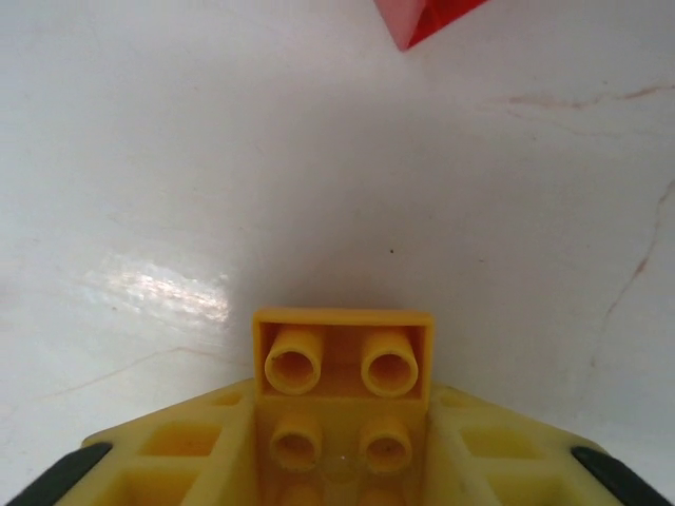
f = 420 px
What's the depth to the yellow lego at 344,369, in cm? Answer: 7.8
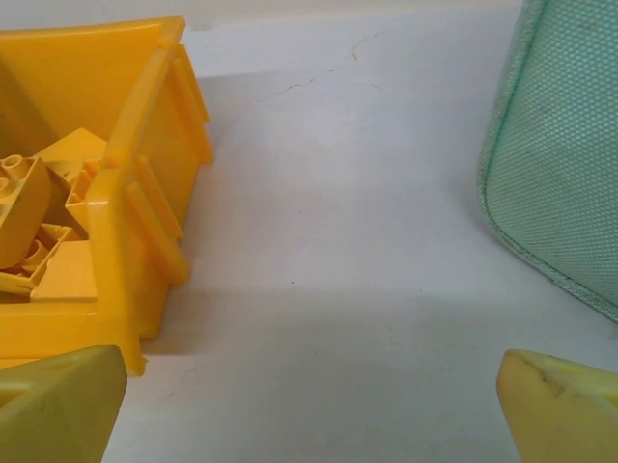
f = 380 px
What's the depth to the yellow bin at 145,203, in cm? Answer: 13.9
